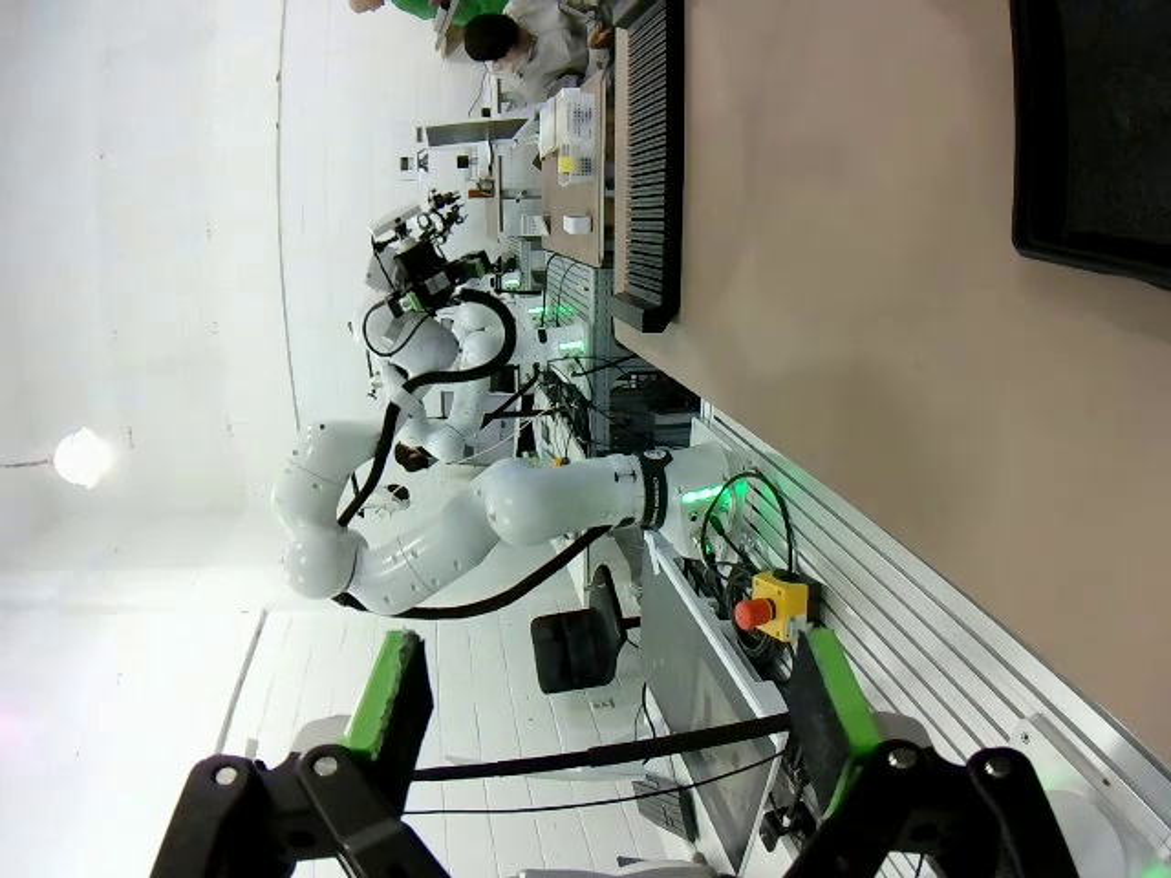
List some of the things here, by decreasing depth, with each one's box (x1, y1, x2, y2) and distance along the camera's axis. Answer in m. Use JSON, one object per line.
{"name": "black office chair", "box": [531, 565, 639, 693], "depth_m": 3.107}
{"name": "black ribbed rack", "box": [613, 0, 684, 333], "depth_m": 0.874}

